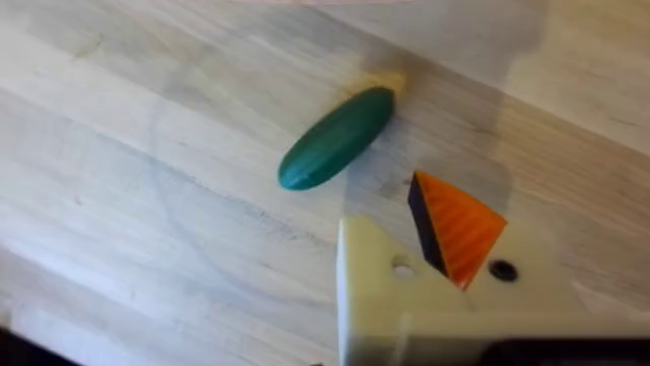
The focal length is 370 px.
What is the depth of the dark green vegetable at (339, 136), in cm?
23.7
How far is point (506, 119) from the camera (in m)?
0.241
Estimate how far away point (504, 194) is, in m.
0.248
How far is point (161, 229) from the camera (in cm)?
29.8
